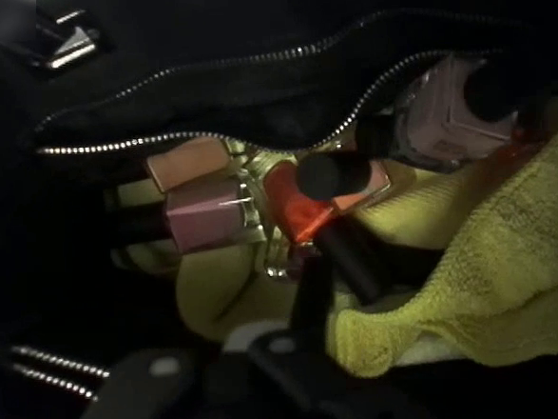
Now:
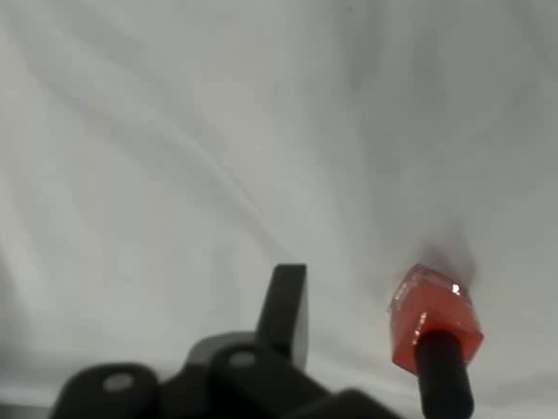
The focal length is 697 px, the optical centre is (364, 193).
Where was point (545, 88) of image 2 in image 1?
out of view
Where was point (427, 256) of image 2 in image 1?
out of view
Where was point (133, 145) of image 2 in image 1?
out of view
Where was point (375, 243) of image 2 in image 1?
out of view
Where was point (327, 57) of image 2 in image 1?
out of view
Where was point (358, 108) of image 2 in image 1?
out of view
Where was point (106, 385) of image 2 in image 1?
on the gripper
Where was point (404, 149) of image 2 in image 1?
out of view
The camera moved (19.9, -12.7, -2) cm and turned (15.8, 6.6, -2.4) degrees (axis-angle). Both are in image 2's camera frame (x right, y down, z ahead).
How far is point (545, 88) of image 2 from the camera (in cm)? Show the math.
Match in image 1: out of view, so can't triangulate
Depth ≈ 27.6 cm
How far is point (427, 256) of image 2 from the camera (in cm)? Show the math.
Match in image 1: out of view, so can't triangulate
Depth ≈ 30.0 cm
